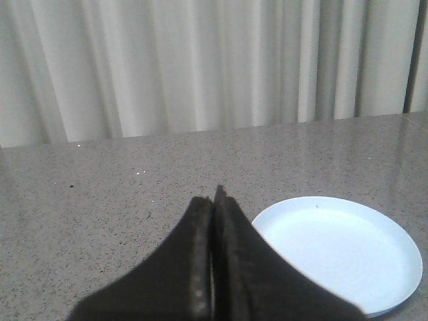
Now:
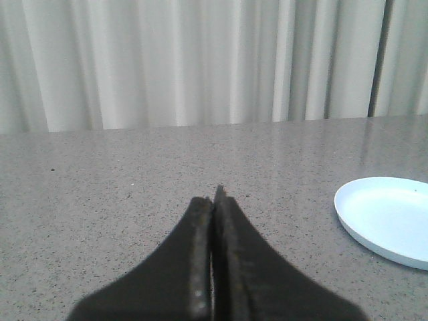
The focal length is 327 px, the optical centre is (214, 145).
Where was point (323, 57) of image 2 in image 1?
[352, 51]
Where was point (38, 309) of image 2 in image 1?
out of view
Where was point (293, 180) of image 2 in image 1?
[325, 193]
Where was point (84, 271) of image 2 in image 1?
hidden
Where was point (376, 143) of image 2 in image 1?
[416, 145]
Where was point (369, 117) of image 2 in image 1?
[405, 113]
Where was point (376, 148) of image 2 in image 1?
[416, 151]
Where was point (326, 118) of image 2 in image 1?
[356, 116]
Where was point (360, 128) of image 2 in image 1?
[395, 128]
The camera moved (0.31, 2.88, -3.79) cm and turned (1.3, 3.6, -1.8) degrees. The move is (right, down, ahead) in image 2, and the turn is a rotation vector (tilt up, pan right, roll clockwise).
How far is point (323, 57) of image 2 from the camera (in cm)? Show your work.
In image 1: (352, 51)
Lens distortion: small
Corrected for the turn = (352, 51) rotated by (-1.3, -3.6, 1.8) degrees = (330, 65)
Disparity in y = 65 - 57 = 8 px, too small to triangulate
Estimated depth ≈ 76.5 cm
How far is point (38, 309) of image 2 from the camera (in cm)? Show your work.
In image 1: out of view, so can't triangulate
Estimated depth ≈ 31.9 cm
